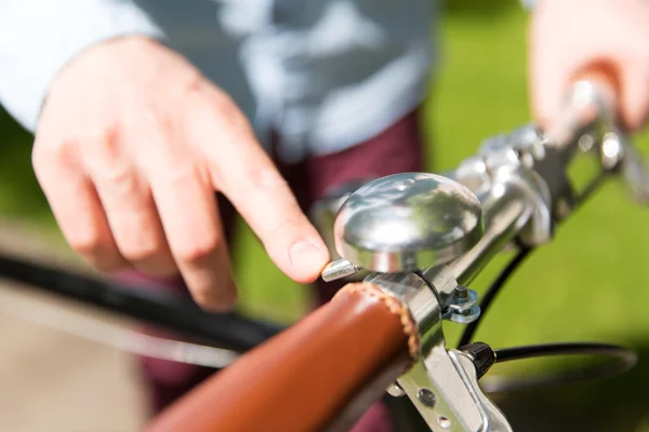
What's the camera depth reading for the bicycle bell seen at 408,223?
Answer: 41.6 cm.
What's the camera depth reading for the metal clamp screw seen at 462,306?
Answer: 43.7 cm.
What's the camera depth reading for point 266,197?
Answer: 47.7 cm.
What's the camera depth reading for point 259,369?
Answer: 38.0 cm.
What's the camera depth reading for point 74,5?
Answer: 55.8 cm.
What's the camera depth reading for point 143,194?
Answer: 49.7 cm.
